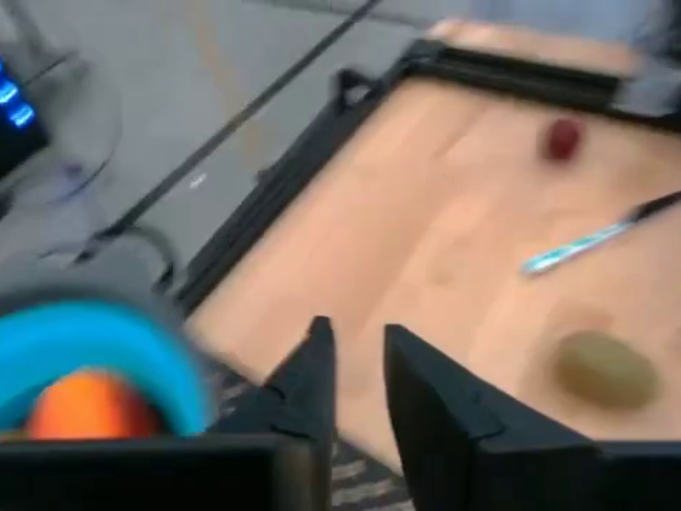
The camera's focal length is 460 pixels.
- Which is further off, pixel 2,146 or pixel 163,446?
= pixel 2,146
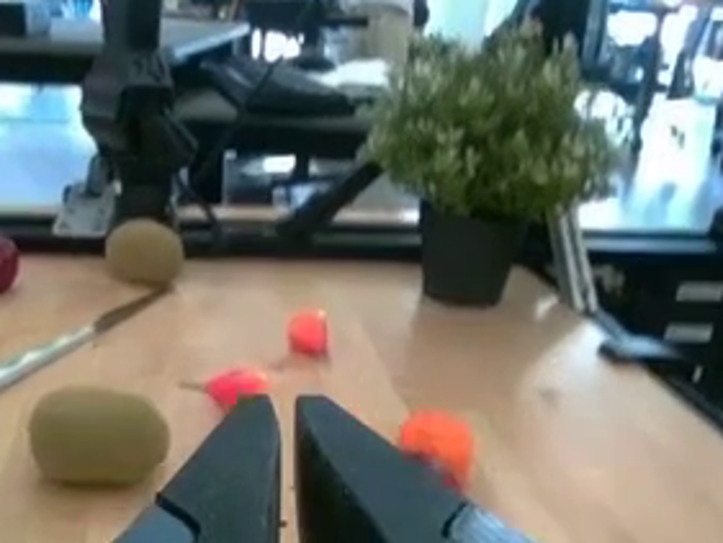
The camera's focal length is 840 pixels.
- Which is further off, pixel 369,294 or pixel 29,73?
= pixel 29,73
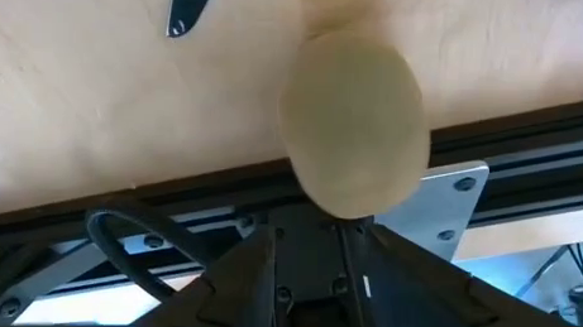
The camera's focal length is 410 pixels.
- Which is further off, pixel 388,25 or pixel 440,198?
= pixel 440,198
